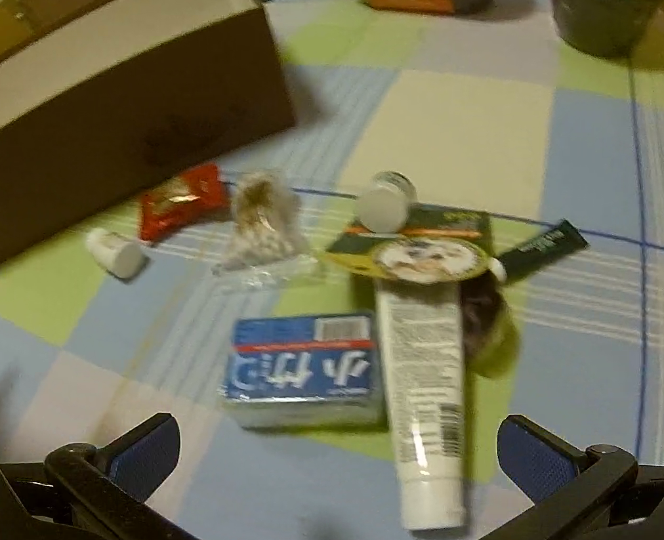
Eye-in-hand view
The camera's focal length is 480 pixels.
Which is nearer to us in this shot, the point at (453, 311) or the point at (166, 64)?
The point at (453, 311).
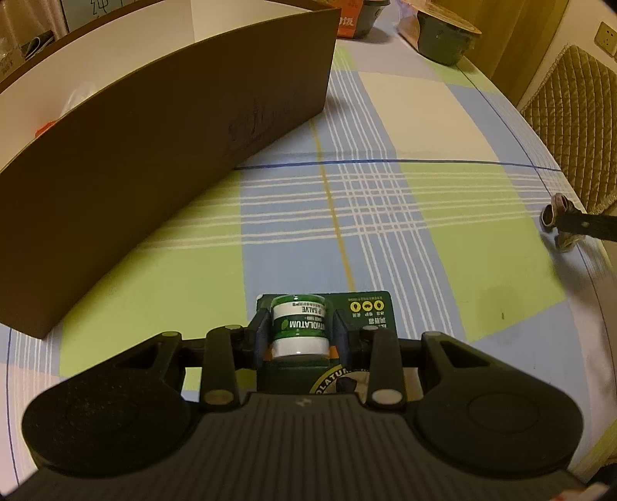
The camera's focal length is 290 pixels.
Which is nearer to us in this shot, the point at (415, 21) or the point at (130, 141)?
The point at (130, 141).
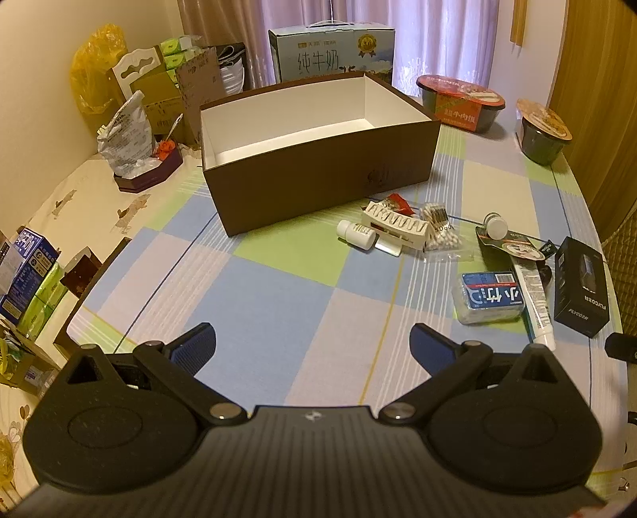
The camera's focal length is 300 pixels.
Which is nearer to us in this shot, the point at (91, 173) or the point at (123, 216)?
The point at (123, 216).
